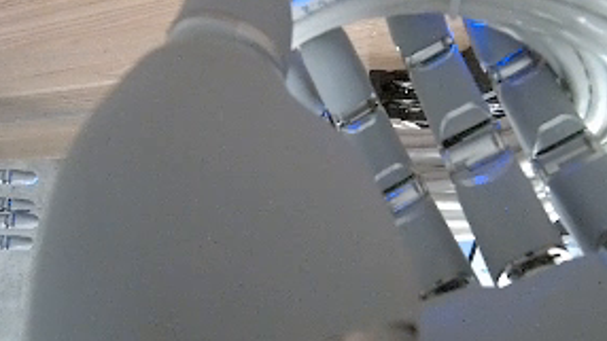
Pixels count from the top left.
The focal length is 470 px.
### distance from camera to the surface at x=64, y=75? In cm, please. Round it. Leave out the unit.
50

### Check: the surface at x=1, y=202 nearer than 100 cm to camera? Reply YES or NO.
YES

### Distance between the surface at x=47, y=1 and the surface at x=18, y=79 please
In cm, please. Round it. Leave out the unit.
21

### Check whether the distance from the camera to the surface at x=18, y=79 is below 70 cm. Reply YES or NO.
YES

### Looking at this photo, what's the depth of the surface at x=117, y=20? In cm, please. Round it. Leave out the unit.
37

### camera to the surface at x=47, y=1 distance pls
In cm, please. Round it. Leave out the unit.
35

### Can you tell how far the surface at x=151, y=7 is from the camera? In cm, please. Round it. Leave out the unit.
35

